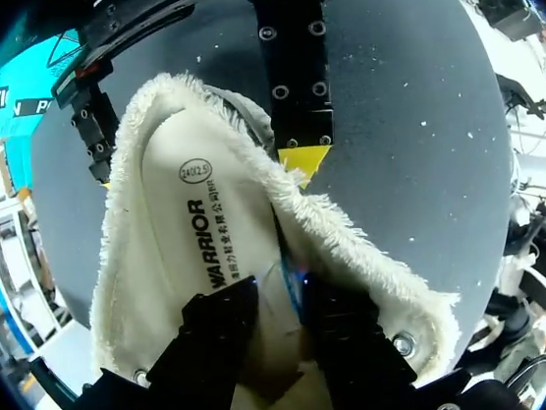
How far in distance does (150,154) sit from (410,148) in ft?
0.470

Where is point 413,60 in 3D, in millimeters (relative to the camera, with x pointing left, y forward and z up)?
(-91, 87, 95)

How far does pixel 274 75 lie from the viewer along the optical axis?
5.6cm

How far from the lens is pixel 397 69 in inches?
3.55

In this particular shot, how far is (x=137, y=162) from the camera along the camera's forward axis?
86mm

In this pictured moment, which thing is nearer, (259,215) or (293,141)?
(293,141)

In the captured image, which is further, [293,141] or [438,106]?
[438,106]

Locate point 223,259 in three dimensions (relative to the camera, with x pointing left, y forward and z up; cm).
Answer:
(2.6, 10.3, -2.8)

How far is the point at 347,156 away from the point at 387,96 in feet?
0.151

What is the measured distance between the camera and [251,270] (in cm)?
10.4

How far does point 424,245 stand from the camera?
109 mm

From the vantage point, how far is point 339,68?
0.311ft

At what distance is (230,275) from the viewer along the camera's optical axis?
10.4 cm

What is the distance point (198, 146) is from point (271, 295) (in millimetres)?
83

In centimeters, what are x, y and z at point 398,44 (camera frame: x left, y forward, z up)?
(-8.0, 8.6, 10.5)

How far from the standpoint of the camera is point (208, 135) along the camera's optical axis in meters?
0.092

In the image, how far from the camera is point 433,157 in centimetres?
9.8

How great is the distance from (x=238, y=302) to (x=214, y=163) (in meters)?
0.064

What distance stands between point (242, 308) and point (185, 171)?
0.068m

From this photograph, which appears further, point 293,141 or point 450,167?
point 450,167

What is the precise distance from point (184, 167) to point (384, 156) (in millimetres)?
106
